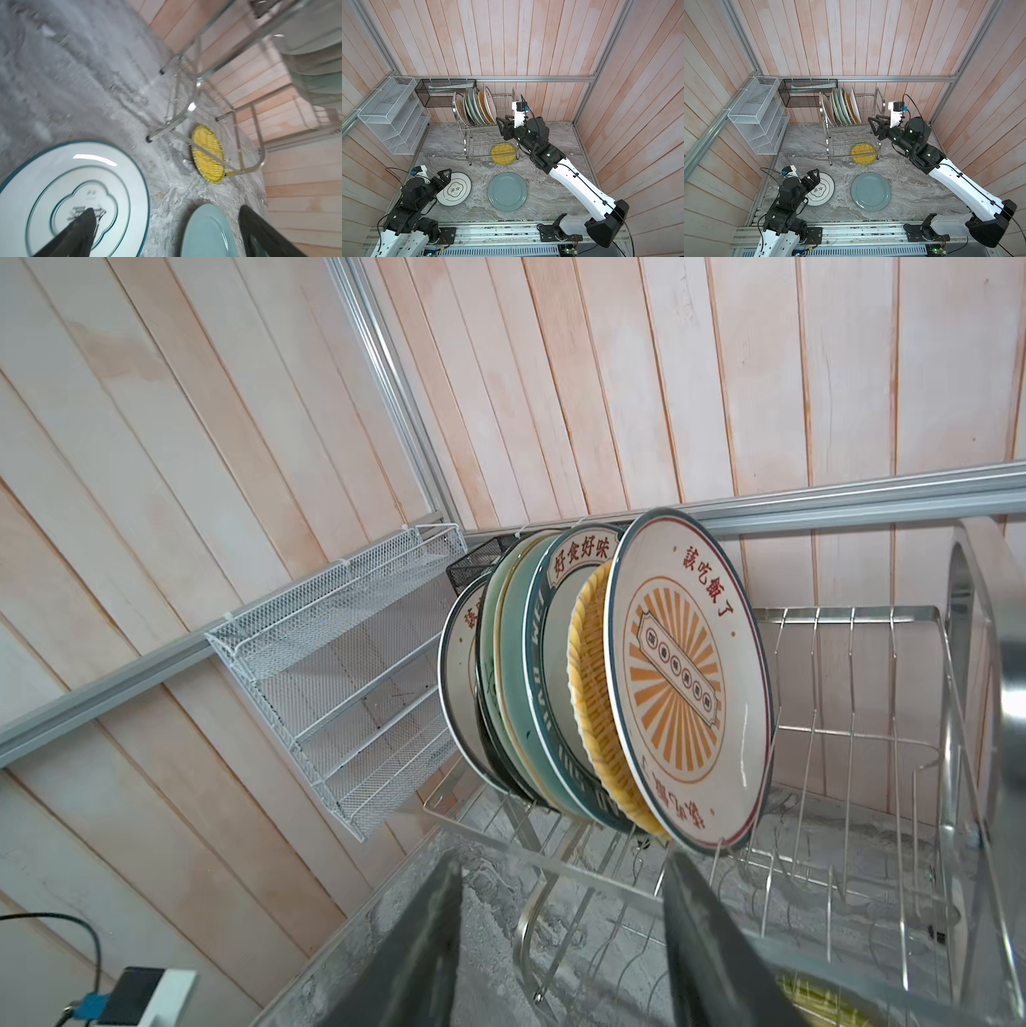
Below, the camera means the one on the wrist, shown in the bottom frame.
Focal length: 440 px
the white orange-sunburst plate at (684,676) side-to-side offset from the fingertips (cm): right: 8
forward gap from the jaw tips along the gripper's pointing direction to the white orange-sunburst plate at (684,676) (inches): 7
